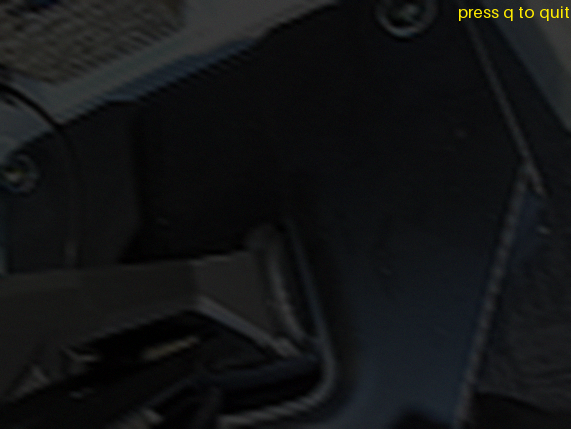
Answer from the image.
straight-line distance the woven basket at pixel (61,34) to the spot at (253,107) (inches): 14.7
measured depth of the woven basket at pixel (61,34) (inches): 24.7
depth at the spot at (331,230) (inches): 16.1
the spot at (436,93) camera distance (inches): 15.7
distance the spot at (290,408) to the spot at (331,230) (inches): 6.9
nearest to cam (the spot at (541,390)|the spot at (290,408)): spot at (290,408)
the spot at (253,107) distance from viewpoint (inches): 19.3
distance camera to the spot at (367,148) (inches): 16.3
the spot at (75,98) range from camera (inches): 28.7
